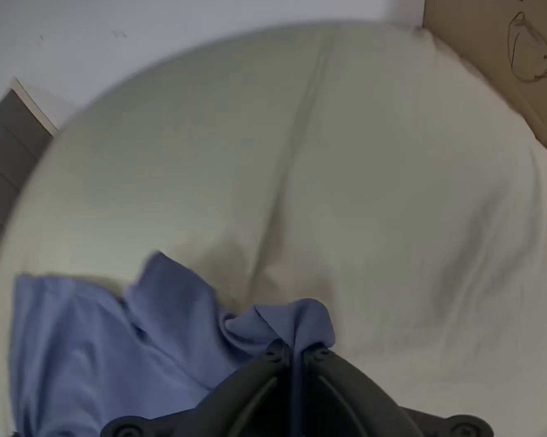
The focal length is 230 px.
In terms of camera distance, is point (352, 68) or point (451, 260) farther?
point (352, 68)

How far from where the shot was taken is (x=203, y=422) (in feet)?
0.152

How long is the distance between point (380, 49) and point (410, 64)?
7.8 cm

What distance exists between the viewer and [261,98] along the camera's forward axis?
0.294 metres

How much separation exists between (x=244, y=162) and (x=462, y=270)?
0.704 ft

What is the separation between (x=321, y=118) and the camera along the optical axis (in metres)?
0.244

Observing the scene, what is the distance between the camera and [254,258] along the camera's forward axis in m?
0.174

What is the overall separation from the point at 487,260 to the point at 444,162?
101 mm

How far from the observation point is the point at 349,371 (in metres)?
0.069

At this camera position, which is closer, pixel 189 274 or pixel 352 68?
pixel 189 274

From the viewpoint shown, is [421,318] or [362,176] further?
[362,176]

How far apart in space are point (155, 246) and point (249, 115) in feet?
0.618

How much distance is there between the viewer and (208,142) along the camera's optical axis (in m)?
0.265

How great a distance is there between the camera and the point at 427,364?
106mm

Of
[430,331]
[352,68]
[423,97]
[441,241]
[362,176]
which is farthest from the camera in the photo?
[352,68]

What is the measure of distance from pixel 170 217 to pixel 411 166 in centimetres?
23.3

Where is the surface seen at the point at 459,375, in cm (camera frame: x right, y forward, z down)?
(12.1, 9.5, 10.0)

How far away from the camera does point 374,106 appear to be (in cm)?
24.1

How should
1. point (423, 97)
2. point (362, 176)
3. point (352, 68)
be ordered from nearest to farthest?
point (362, 176) → point (423, 97) → point (352, 68)

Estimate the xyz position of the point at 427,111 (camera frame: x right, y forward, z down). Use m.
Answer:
(0.181, 0.224, -0.135)

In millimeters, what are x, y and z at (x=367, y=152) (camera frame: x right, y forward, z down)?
(87, 204, -64)

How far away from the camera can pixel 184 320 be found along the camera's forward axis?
0.457 feet

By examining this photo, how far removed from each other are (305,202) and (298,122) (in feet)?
0.360
